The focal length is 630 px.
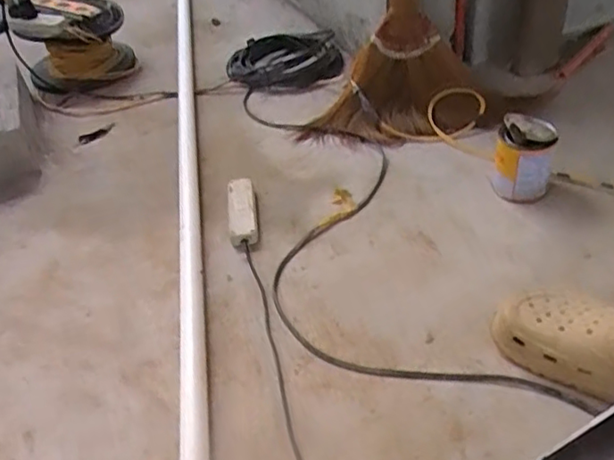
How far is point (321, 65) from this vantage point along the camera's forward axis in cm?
138.4

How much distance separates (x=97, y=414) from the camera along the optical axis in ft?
2.437

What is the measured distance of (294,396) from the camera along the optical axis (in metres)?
0.743

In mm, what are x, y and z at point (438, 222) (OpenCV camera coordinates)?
(201, -12, 966)

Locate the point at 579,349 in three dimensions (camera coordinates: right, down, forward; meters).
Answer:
(0.300, 0.131, 0.701)

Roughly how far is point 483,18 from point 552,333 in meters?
0.822

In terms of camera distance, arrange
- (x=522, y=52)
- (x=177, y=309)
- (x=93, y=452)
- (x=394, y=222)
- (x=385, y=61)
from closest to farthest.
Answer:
(x=93, y=452)
(x=177, y=309)
(x=394, y=222)
(x=385, y=61)
(x=522, y=52)

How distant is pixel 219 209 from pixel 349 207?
212mm

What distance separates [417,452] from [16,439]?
483 millimetres

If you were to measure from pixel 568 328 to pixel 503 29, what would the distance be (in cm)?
81.0

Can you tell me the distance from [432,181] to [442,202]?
64mm

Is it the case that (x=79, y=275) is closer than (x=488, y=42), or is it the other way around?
(x=79, y=275)

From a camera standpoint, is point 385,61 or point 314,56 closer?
point 385,61

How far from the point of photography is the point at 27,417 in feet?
2.508

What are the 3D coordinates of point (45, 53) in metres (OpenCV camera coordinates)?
(-0.604, -0.406, 1.420)

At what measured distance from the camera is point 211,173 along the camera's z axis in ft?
3.717

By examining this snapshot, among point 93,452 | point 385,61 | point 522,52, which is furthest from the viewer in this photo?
point 522,52

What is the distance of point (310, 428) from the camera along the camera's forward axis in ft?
2.339

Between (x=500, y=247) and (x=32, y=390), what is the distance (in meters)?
0.663

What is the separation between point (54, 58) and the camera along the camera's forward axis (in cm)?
143.1

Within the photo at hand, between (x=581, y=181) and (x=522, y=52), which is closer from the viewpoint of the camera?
(x=581, y=181)

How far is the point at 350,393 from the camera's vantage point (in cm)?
74.7

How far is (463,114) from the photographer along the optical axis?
1199mm
